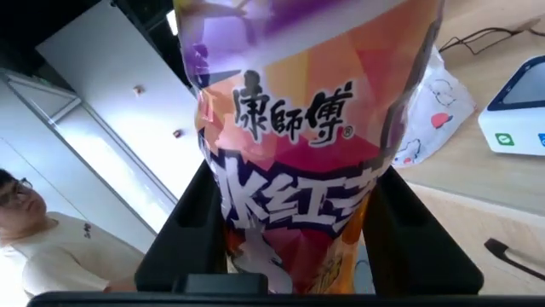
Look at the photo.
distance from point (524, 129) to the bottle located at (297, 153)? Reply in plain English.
A straight line from point (524, 129) to the bottle located at (297, 153) would be 34.6 centimetres long.
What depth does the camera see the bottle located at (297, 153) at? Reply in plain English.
In this image, the depth of the bottle located at (297, 153) is roughly 6.4 centimetres.
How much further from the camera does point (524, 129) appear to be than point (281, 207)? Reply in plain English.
The front-to-back separation from point (281, 207) back to point (524, 129) is 21.3 centimetres.
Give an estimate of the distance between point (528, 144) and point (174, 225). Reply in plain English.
The distance from point (528, 144) to point (174, 225) is 37.3 centimetres.
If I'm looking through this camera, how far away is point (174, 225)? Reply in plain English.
Along the camera's viewing axis, point (174, 225) is 7.9 centimetres out.
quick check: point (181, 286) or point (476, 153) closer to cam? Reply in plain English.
Measured from the camera, the closer of point (181, 286) and point (476, 153) is point (181, 286).
